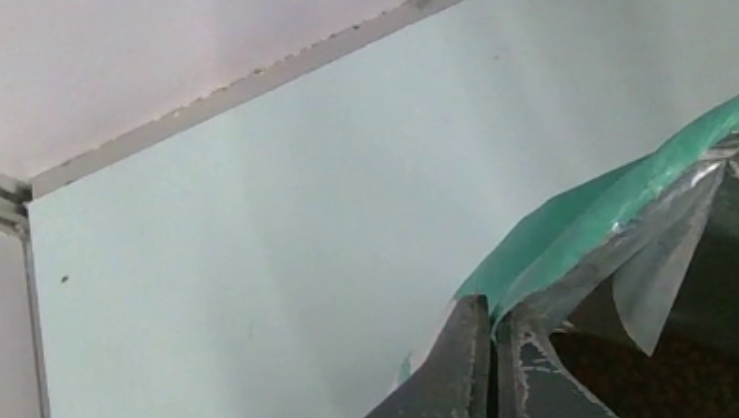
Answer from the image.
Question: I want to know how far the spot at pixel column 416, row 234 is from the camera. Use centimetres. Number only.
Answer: 54.3

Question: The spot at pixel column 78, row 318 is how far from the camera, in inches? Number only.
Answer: 25.1

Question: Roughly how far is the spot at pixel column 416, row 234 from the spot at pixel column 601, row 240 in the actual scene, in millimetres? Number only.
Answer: 410

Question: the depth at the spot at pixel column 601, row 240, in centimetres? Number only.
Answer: 13.3

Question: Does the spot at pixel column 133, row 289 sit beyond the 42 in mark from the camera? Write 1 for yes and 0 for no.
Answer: 0

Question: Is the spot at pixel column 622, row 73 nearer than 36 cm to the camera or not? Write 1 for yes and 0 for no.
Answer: 0

